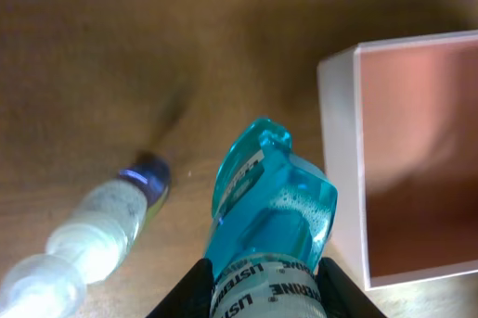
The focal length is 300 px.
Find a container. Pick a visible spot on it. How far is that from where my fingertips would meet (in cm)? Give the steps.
Where the fingertips would meet: pixel (266, 274), depth ≈ 9.5 cm
Container: pixel (442, 103), depth ≈ 31.5 cm
Forward = object depth - fingertip depth = 31.5 - 9.5 = 22.0 cm
Right of the fingertips ≈ 18.3 cm
Down from the fingertips ≈ -10.1 cm
Total distance = √(forward² + right² + down²) = √(22.0² + 18.3² + (-10.1)²) = 30.3 cm
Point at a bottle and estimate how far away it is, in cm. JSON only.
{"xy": [42, 292], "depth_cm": 13.8}
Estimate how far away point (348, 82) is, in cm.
22.2
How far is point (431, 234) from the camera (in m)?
0.33
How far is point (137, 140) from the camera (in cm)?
29.0
